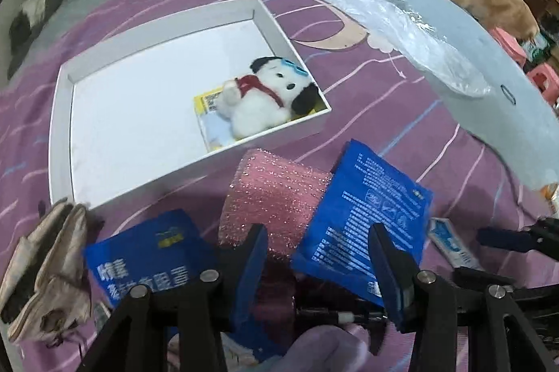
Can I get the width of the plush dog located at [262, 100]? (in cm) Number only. 7.9
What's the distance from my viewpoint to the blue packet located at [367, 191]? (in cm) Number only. 18.3
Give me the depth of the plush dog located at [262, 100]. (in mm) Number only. 177
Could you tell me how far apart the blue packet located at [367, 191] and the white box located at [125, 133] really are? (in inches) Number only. 9.0
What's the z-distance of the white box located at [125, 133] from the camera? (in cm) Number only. 18.5
